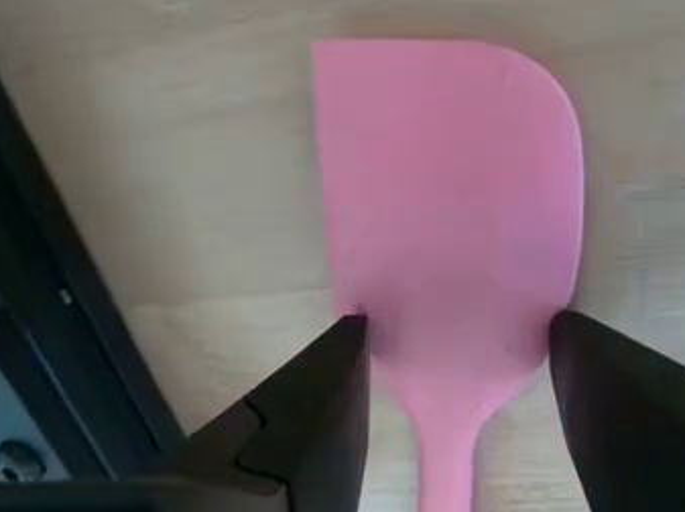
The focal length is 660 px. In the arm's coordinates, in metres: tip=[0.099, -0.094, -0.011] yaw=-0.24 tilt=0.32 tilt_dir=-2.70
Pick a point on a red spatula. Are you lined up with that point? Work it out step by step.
Red spatula: pixel (444, 114)
Where the gripper would land: (458, 320)
Error right in the image ≈ -0.004 m
Error up in the image ≈ 0.035 m
Image right, in the arm's axes = (cos(yaw), sin(yaw)) = (cos(-0.24), sin(-0.24)) = (0.971, -0.238)
Image up, in the arm's axes = (-sin(yaw), cos(yaw)) = (0.238, 0.971)
Move = error right × image right + error up × image up = -0.004 × (0.971, -0.238) + 0.035 × (0.238, 0.971) = (0.004, 0.035) m
Target = tip + move = (0.099, -0.094) + (0.004, 0.035) = (0.103, -0.059) m
Length of the move = √(0.004² + 0.035²) = 0.035 m
Lined up (within 0.02 m)? 0.035 ≥ 0.02, so no
